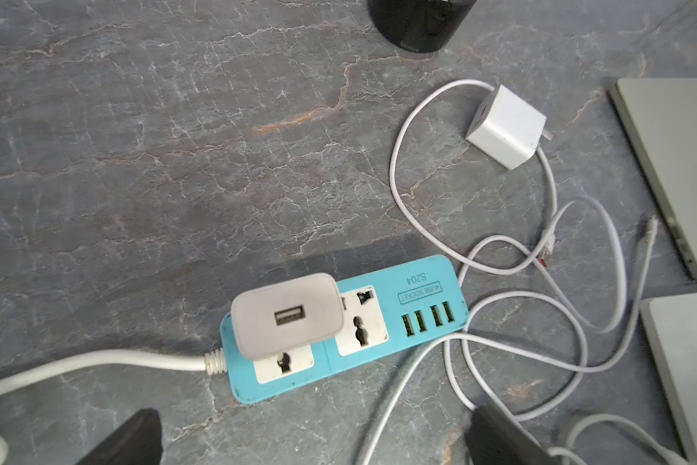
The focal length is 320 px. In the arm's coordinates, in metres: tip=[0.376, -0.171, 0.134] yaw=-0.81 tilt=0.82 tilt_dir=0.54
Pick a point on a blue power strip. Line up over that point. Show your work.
Blue power strip: pixel (416, 290)
Where the gripper would land: (272, 395)
Offset right in the picture: about 0.095 m
Offset up in the picture: about 0.059 m
Picture right, in the arm's axes = (cos(yaw), sin(yaw)) = (cos(-0.81), sin(-0.81)) = (0.689, -0.724)
Picture up, in the arm's axes = (-sin(yaw), cos(yaw)) = (0.724, 0.689)
Move = offset right * picture right + offset up * picture up = 0.095 * (0.689, -0.724) + 0.059 * (0.724, 0.689) = (0.108, -0.028) m
Target = tip + move = (0.376, -0.171) + (0.108, -0.028) = (0.484, -0.199) m
Length of the move = sqrt(0.108^2 + (-0.028)^2) = 0.112 m
Lined up to begin with (within 0.02 m)? 0.112 >= 0.02, so no
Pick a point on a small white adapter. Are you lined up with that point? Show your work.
Small white adapter: pixel (507, 124)
Where the gripper would land: (272, 395)
Offset right in the picture: about 0.193 m
Offset up in the picture: about 0.194 m
Picture right, in the arm's axes = (cos(yaw), sin(yaw)) = (cos(-0.81), sin(-0.81)) = (0.689, -0.724)
Picture up, in the arm's axes = (-sin(yaw), cos(yaw)) = (0.724, 0.689)
Move = offset right * picture right + offset up * picture up = 0.193 * (0.689, -0.724) + 0.194 * (0.724, 0.689) = (0.273, -0.006) m
Target = tip + move = (0.376, -0.171) + (0.273, -0.006) = (0.649, -0.177) m
Length of the move = sqrt(0.273^2 + (-0.006)^2) = 0.273 m
Lined up (within 0.02 m)? 0.273 >= 0.02, so no
